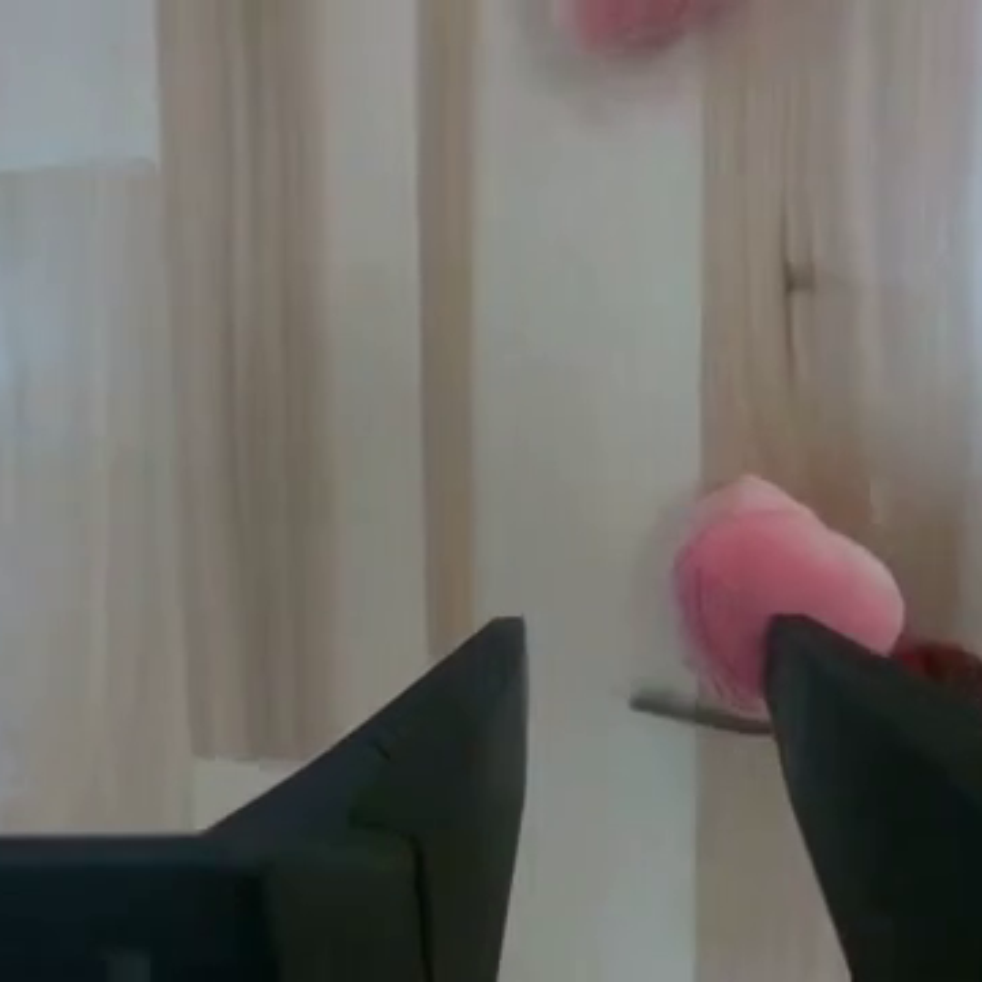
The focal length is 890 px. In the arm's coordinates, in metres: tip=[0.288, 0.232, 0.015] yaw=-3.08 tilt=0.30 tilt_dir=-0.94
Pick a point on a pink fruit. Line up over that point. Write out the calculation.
Pink fruit: pixel (778, 593)
Spot straight below the gripper: (665, 605)
Error right in the picture ≈ 0.015 m
Error up in the picture ≈ 0.005 m
Picture right, in the arm's axes = (cos(yaw), sin(yaw)) = (cos(-3.08), sin(-3.08)) = (-0.998, -0.062)
Picture up, in the arm's axes = (-sin(yaw), cos(yaw)) = (0.062, -0.998)
Move = error right · picture right + error up · picture up = 0.015 · (-0.998, -0.062) + 0.005 · (0.062, -0.998) = (-0.015, -0.006) m
Target = tip + move = (0.288, 0.232) + (-0.015, -0.006) = (0.273, 0.226) m
Length of the move = √((-0.015)² + (-0.006)²) = 0.016 m
Lined up already (within 0.02 m)? 0.016 < 0.02, so yes
